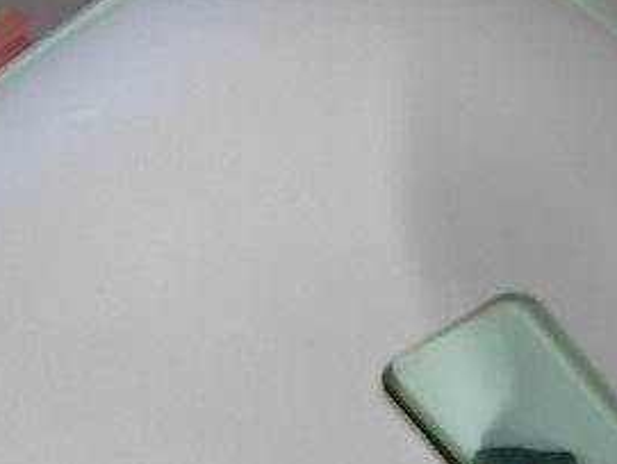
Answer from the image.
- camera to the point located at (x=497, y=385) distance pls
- Roughly 144 mm
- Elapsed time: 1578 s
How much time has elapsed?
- The elapsed time is 1578 s.
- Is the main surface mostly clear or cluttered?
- The main surface is mostly clear.
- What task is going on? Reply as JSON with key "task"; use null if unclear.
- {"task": null}
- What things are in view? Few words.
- white surface with green edge, pale green rounded object with dark patch, blurry red thing
